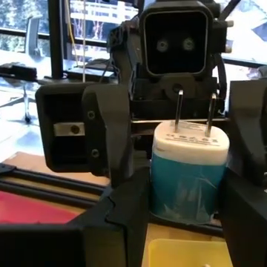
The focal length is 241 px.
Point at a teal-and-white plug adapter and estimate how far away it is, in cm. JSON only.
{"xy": [190, 174], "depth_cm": 8.8}
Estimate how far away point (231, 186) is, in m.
0.09
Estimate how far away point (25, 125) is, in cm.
269.4
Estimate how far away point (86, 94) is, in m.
0.15
